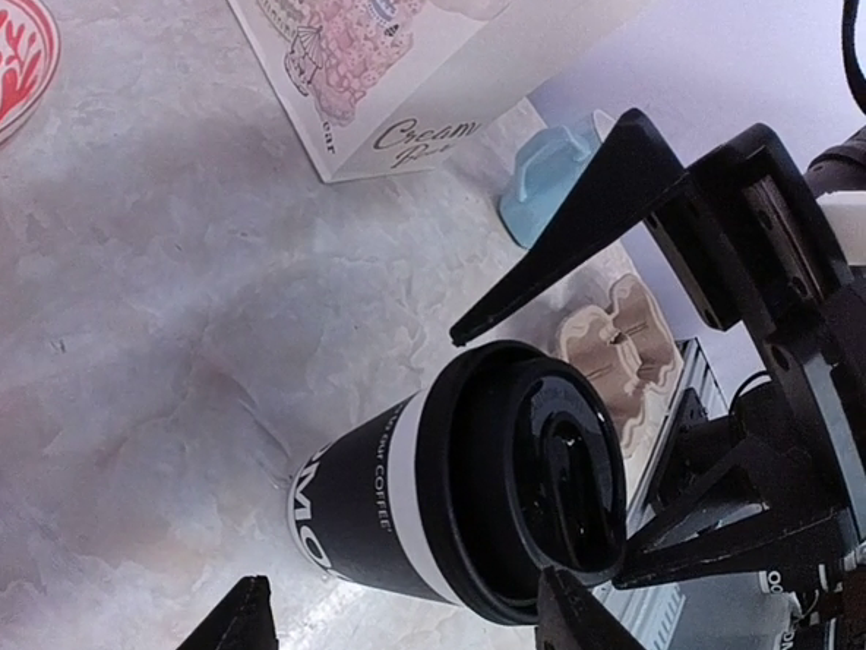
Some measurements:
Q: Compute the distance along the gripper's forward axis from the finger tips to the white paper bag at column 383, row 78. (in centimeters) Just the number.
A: 21.4
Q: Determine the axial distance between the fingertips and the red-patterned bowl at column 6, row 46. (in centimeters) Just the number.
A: 14.0
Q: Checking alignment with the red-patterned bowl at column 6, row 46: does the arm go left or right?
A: left
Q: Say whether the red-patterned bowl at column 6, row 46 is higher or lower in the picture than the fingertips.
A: higher
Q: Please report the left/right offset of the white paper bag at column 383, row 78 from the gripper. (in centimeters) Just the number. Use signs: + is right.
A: -0.8
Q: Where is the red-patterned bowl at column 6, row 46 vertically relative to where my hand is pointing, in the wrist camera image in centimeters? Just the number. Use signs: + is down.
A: -13.8
